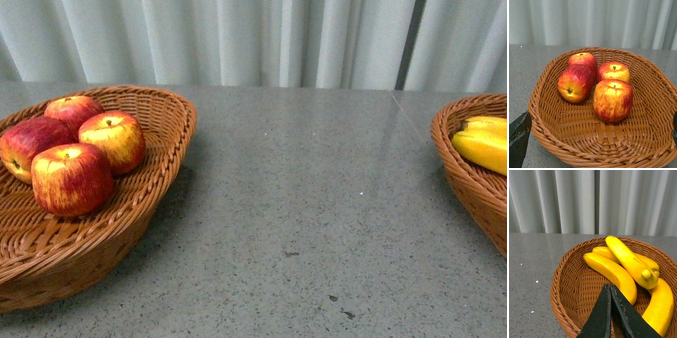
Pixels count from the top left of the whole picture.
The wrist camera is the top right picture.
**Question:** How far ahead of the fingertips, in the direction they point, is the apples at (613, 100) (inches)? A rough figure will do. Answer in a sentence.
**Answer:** The fingertips would come level with the apples at (613, 100) after a forward move of 5 in.

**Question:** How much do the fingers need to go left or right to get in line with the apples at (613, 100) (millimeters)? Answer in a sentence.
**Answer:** The side-to-side move that centers the gripper on the apples at (613, 100) is 35 mm right.

